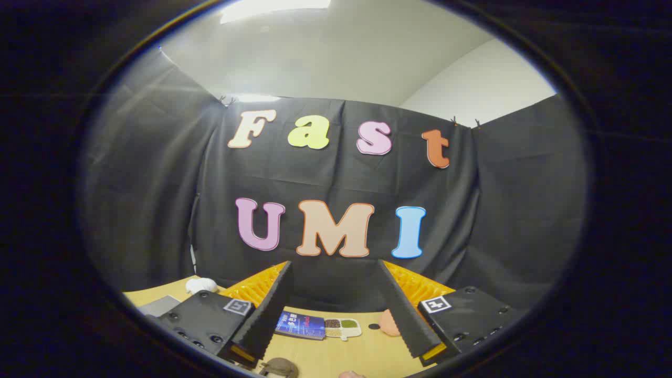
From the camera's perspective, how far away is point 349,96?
1656 millimetres

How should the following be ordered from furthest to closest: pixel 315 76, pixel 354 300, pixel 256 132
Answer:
pixel 315 76
pixel 256 132
pixel 354 300

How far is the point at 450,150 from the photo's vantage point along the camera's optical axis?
0.791 metres

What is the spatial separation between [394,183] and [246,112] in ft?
3.337

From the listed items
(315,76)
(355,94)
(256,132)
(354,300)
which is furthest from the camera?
(355,94)

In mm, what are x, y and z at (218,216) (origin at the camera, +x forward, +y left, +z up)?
(798, 699, -135)

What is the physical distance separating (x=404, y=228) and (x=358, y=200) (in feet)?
0.876

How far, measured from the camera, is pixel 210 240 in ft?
2.537

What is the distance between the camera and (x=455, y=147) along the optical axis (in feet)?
2.571

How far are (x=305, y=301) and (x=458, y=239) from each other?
34.39 inches

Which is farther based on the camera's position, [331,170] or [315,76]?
[315,76]

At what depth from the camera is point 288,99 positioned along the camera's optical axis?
86.3 centimetres

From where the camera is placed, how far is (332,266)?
0.740 m

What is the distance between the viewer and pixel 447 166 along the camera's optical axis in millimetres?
779

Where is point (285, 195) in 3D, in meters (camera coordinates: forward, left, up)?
(0.789, 0.262, 0.005)

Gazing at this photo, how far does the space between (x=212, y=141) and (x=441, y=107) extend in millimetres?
1709

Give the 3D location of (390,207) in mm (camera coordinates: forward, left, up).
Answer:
(766, -229, -59)

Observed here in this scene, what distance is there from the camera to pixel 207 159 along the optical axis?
32.67 inches

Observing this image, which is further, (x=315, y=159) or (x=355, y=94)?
(x=355, y=94)

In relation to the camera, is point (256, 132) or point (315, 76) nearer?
point (256, 132)

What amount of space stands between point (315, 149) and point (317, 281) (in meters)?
0.737

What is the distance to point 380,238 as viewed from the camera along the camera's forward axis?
2.466ft

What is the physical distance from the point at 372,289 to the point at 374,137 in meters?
0.856
